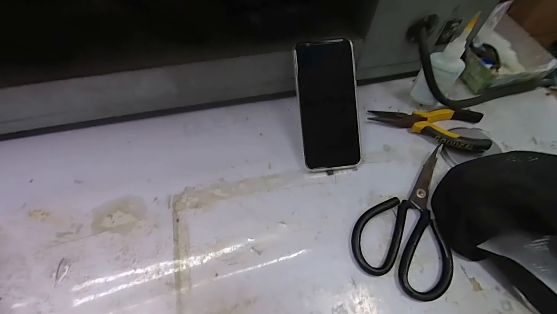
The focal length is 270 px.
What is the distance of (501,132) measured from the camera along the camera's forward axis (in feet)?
1.29

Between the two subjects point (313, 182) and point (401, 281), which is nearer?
point (401, 281)

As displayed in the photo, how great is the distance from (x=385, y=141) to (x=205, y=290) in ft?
0.98

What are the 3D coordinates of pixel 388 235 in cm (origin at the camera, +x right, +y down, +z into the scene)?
(12.7, 9.0, 31.3)

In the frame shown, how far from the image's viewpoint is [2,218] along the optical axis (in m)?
0.31

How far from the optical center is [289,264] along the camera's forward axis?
11.62 inches

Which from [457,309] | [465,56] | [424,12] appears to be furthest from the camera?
[465,56]

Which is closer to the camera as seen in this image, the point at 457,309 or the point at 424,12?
the point at 457,309

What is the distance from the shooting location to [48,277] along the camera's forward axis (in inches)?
11.12

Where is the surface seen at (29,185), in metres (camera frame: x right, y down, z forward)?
(-0.309, 0.035, 0.338)

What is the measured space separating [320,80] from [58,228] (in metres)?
0.35

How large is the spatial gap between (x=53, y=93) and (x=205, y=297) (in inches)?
11.56

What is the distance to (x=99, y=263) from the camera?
29.1 cm

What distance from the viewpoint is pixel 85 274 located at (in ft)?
0.94

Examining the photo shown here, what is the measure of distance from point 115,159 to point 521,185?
1.560 feet

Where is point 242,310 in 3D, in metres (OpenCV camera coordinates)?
(-0.036, 0.153, 0.272)

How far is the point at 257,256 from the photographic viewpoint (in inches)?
11.77

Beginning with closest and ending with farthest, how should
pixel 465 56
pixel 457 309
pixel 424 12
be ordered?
pixel 457 309 < pixel 424 12 < pixel 465 56

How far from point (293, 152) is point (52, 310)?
307mm

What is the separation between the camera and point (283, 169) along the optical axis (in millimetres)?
359

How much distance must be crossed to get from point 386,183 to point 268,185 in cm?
15.2

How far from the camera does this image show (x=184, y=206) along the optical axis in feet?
1.08

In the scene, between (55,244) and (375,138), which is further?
(375,138)
